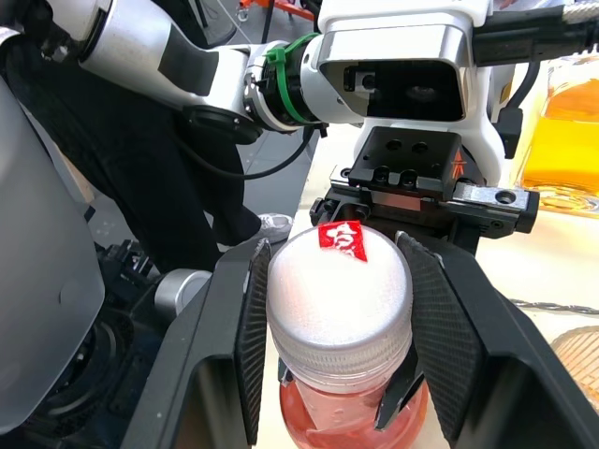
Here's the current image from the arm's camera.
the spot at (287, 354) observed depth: 9.1cm
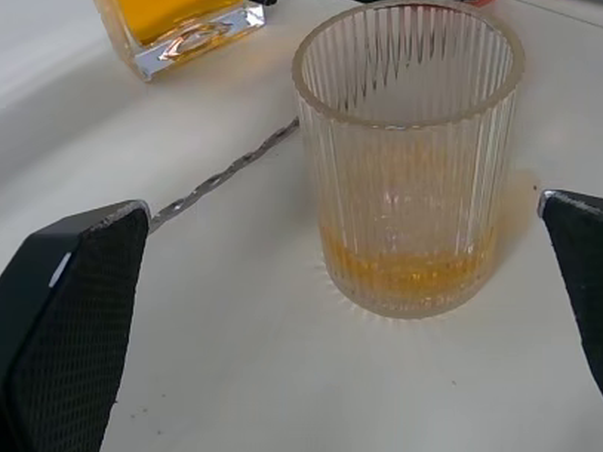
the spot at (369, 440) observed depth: 19.3cm
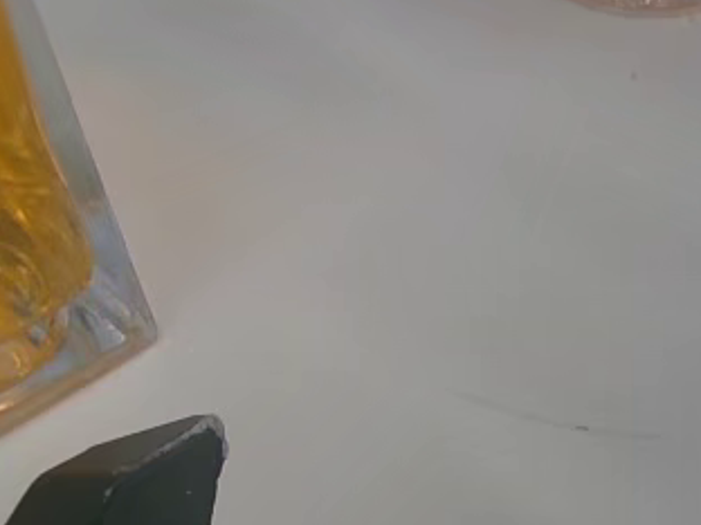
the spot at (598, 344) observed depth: 17.3cm
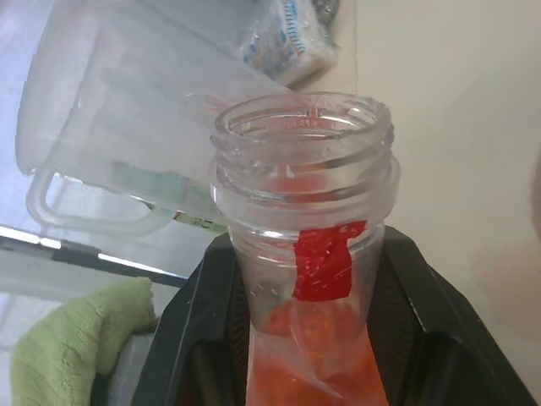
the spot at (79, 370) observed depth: 20.9cm
